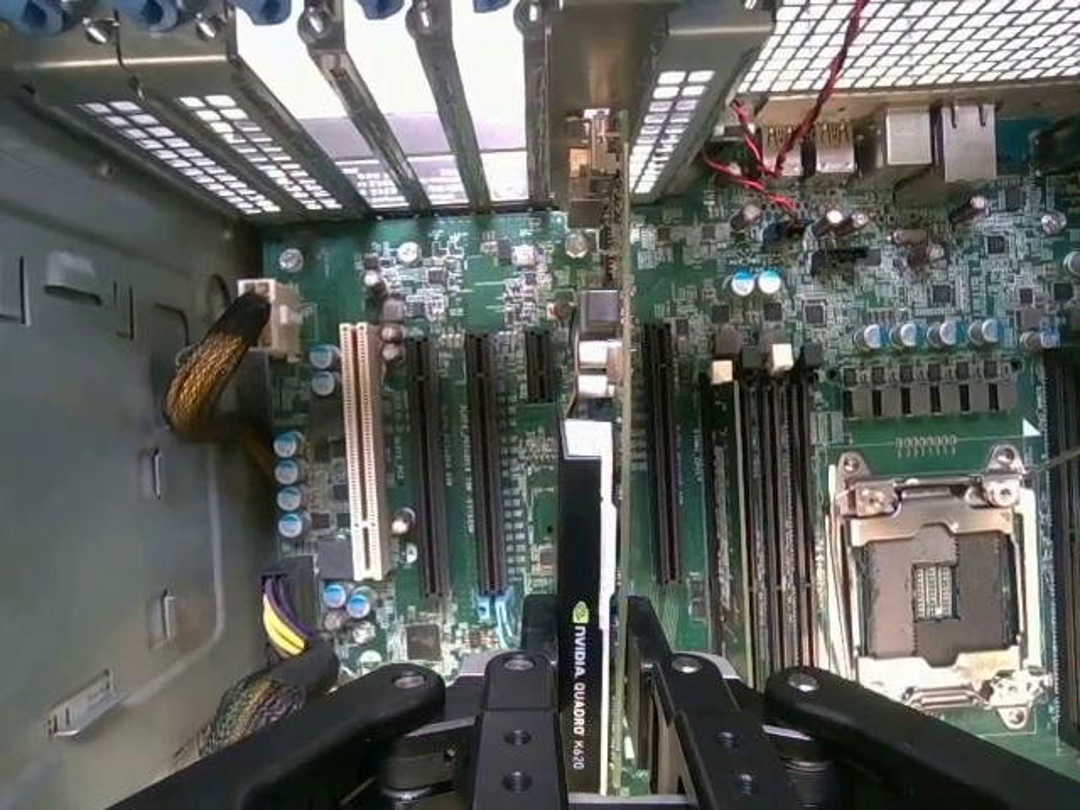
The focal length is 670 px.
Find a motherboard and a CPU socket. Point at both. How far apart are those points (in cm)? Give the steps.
Motherboard: at (912, 338), depth: about 22.4 cm
CPU socket: at (928, 591), depth: about 23.4 cm
Difference across the image: about 8.9 cm
Depth difference = 23.4 - 22.4 = 1.0 cm
Distance = sqrt(difference across the image^2 + depth difference^2) = sqrt(8.9^2 + 1.0^2) = 9.0 cm
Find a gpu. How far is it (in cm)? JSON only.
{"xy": [583, 559], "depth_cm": 14.2}
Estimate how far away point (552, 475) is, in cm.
23.2
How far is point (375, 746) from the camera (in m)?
0.097
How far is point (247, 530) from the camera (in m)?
0.220
